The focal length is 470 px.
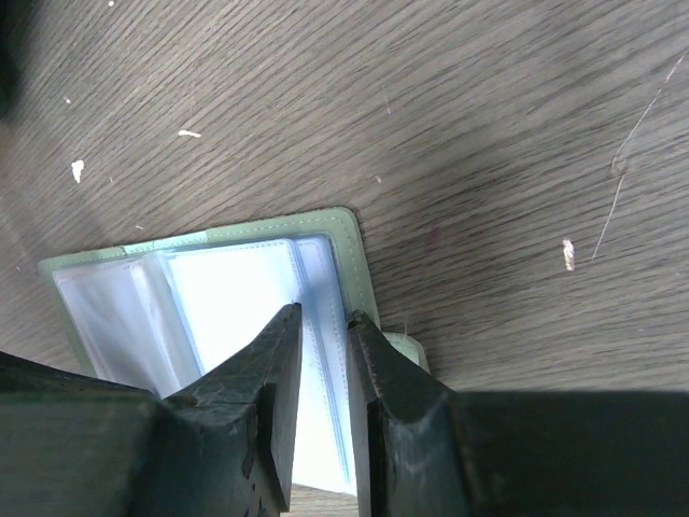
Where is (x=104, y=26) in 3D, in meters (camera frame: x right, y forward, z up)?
(-0.083, 0.159, 0.081)

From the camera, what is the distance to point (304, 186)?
0.146m

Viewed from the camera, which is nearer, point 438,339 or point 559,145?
point 559,145

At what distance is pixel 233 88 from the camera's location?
14.6cm

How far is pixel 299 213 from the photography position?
0.149 m

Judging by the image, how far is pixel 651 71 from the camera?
0.101 meters

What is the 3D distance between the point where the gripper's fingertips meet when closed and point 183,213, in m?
0.068

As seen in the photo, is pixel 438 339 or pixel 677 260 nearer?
pixel 677 260

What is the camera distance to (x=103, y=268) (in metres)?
0.188

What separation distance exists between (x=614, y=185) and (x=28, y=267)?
0.252m

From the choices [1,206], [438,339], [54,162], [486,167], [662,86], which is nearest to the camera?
[662,86]

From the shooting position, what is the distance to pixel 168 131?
0.532ft

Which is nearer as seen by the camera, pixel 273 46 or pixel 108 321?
pixel 273 46

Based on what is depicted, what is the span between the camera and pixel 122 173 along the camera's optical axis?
0.179 m

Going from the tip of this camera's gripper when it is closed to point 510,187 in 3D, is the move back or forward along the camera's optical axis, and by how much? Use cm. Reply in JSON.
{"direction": "back", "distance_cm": 2.9}

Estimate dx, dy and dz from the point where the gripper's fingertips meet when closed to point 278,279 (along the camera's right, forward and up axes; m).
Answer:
(-0.015, 0.006, 0.013)

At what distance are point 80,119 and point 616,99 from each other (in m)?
0.180

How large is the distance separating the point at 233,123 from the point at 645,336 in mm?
132

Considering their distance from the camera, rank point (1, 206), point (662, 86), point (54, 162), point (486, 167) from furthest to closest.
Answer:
point (1, 206)
point (54, 162)
point (486, 167)
point (662, 86)

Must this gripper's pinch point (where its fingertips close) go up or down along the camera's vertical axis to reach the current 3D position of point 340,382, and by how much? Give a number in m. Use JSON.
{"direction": "down", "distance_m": 0.022}

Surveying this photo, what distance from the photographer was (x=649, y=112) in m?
0.103

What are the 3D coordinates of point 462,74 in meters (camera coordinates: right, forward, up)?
(0.029, 0.117, 0.046)

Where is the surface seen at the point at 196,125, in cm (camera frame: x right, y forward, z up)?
(-5.0, 15.6, 4.5)

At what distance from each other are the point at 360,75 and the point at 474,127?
34 millimetres

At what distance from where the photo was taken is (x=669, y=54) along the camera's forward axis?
9.9 cm

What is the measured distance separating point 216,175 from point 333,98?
51 mm
